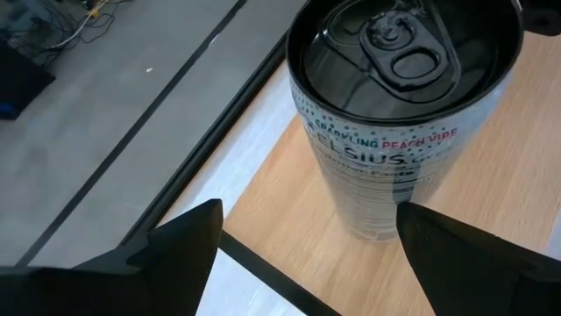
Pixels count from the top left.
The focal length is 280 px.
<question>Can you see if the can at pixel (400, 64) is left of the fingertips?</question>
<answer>no</answer>
